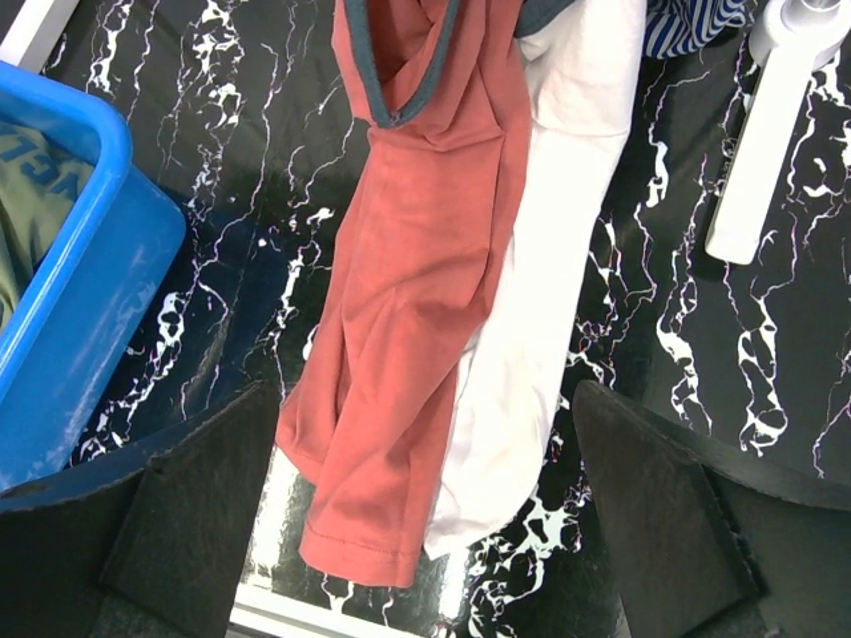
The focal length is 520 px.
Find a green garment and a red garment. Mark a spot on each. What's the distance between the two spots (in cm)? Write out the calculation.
Green garment: pixel (43, 180), depth ≈ 38.7 cm
Red garment: pixel (423, 235), depth ≈ 34.8 cm
Offset in the image plane ≈ 29.1 cm
Depth offset = 38.7 − 34.8 = 3.9 cm
Distance = √(offset in the image plane² + depth offset²) = √(29.1² + 3.9²) = 29.4 cm
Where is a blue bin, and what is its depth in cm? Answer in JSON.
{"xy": [67, 335], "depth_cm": 34.1}
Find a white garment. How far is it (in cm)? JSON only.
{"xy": [580, 60], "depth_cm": 26.2}
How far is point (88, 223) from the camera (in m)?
0.305
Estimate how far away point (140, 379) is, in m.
0.419
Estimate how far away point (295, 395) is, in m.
0.370
